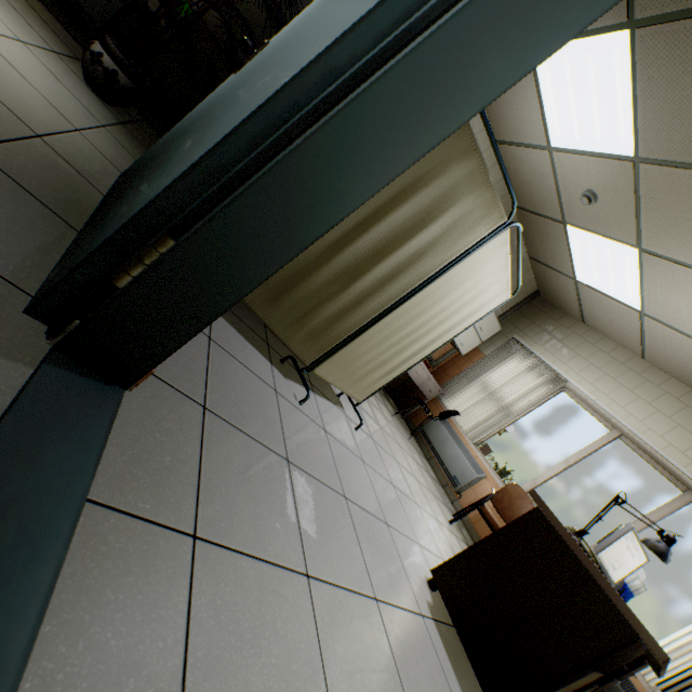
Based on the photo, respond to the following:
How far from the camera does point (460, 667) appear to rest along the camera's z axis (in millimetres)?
1809

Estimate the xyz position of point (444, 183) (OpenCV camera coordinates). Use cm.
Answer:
(54, -90, 191)

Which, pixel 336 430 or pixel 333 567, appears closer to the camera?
pixel 333 567

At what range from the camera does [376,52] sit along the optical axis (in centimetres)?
74

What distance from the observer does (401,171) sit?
86 centimetres

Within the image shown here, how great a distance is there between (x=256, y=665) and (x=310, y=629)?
27cm

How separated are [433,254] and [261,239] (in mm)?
1454

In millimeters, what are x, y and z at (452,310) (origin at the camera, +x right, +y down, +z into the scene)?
(793, -262, 2576)

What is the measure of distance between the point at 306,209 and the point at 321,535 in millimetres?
1286

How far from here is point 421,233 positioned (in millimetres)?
1996

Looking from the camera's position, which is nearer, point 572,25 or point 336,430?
point 572,25

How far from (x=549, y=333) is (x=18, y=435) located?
6532 millimetres

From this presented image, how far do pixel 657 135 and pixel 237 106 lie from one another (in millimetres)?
3377

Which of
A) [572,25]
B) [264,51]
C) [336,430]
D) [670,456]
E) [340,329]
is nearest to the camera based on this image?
[572,25]

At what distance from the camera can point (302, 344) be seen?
2.20 m

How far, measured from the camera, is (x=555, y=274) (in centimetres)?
534

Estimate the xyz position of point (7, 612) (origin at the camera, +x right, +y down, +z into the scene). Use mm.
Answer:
(-507, 399, 518)

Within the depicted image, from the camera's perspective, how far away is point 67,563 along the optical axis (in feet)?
2.11

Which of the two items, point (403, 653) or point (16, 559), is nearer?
point (16, 559)

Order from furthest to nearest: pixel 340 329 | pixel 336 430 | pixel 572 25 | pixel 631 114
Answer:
pixel 631 114, pixel 336 430, pixel 340 329, pixel 572 25

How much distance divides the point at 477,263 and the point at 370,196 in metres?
1.61

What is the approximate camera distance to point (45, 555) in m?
0.60

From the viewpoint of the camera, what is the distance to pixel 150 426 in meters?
1.03
